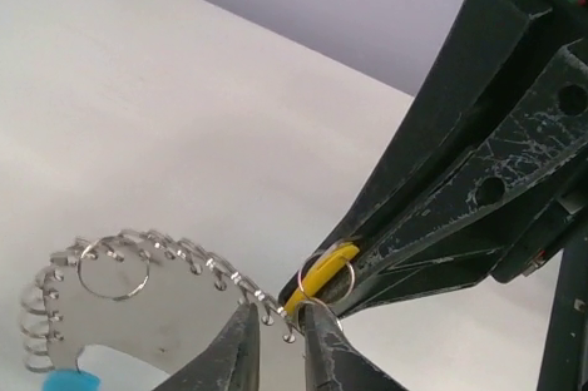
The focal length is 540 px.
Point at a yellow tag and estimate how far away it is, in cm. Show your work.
Position in the image: (334, 260)
Edge pixels: (285, 308), (352, 243)
Size in the image = √((352 − 285)² + (308 − 243)²) = 93 px
Real size ≈ 3.1 cm
Depth = focal length × real size ÷ size in the image = 540 × 3.1 ÷ 93 = 18.0 cm
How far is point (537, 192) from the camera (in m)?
0.165
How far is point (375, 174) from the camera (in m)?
0.174
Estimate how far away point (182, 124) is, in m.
0.500
